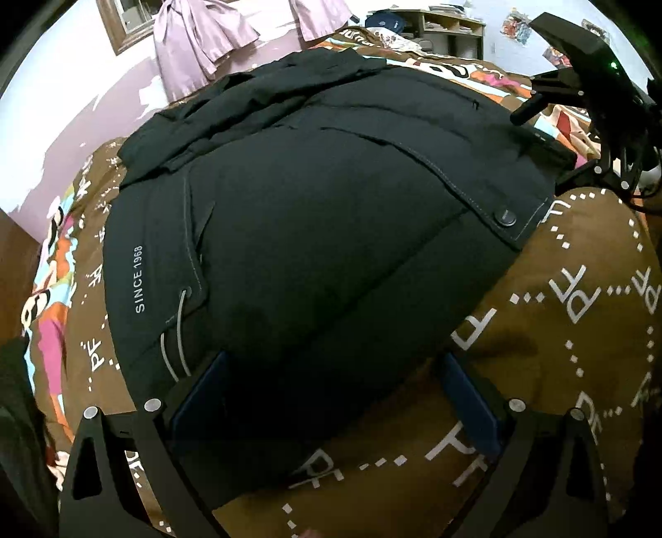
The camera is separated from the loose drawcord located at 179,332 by 102 millimeters.
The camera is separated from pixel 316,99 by 289 millimeters.
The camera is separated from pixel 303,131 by 196 millimeters.
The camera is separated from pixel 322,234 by 116 millimeters.
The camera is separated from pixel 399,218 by 118 millimeters.
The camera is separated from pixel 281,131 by 208 millimeters.
